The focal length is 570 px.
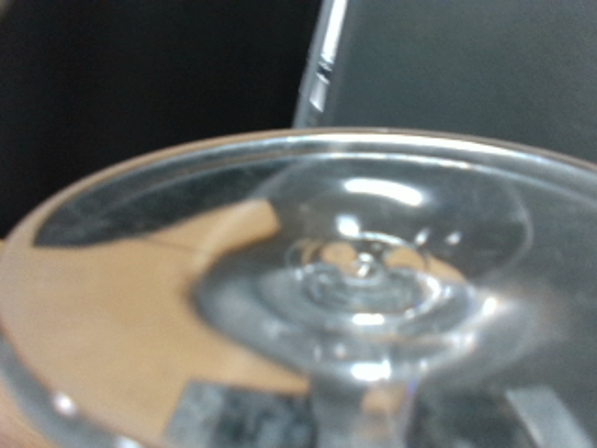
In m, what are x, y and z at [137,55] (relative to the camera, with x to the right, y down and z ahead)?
(-0.199, -0.195, 0.667)

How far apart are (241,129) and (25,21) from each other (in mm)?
270

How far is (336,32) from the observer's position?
72.8 cm

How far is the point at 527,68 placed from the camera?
41.0 centimetres

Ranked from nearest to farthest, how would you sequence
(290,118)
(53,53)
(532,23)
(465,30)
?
(532,23), (465,30), (53,53), (290,118)

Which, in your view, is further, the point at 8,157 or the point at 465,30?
the point at 8,157

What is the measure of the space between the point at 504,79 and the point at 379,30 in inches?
8.46

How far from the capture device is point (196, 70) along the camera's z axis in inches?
27.49

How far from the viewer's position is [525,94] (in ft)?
1.347

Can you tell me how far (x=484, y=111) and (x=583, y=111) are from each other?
9.7 cm

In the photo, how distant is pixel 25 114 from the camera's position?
65.6 centimetres

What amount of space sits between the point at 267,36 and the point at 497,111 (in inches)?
14.37

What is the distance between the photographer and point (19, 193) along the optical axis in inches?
27.21

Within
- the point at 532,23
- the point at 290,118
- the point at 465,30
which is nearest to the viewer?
the point at 532,23

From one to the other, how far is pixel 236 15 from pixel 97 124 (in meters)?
0.210

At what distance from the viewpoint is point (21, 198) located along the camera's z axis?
695 millimetres

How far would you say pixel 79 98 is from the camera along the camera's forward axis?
0.666 metres

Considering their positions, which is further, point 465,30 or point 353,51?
point 353,51

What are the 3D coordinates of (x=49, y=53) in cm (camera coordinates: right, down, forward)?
(-28.5, -18.7, 63.3)

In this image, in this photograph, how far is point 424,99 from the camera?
1.736 ft

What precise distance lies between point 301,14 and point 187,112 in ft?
0.614

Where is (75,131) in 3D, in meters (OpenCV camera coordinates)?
(-0.276, -0.108, 0.681)
